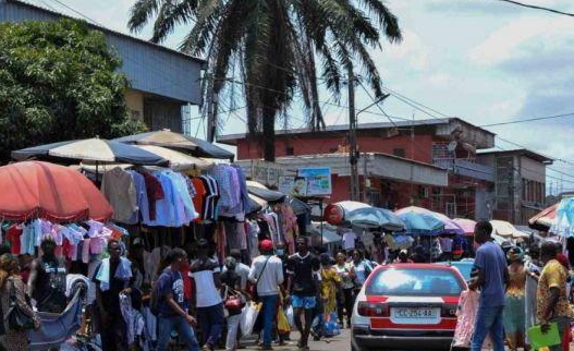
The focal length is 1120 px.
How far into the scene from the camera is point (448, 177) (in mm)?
65128

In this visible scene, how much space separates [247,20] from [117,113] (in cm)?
521

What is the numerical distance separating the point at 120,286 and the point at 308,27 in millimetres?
17613

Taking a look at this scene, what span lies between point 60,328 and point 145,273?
6012 millimetres

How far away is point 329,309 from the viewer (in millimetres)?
24681

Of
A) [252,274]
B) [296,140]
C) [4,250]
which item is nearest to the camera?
[4,250]

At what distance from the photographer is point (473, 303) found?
14.9m

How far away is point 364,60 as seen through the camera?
108 ft

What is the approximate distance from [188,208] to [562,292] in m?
8.47

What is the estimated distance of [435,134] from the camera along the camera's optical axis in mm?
65779

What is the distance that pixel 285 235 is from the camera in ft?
90.3

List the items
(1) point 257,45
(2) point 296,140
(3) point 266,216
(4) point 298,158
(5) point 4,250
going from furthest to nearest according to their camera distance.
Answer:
(2) point 296,140 → (4) point 298,158 → (1) point 257,45 → (3) point 266,216 → (5) point 4,250

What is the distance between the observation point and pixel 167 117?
37927 millimetres

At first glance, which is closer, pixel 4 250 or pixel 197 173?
pixel 4 250

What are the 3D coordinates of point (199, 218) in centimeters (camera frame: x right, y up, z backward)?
(-166, -82, -2138)

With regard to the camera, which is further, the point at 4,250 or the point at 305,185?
the point at 305,185

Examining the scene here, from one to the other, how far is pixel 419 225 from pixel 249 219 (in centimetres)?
1271

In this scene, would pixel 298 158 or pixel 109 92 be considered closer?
pixel 109 92

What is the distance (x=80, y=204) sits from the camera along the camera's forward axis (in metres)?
17.5

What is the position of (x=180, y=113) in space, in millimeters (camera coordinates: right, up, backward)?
(-3689, 2127, -38717)

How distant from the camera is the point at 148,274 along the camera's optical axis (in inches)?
802

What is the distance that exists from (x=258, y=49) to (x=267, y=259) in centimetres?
1139

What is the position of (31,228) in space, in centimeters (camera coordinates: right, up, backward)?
(-389, -80, -1696)
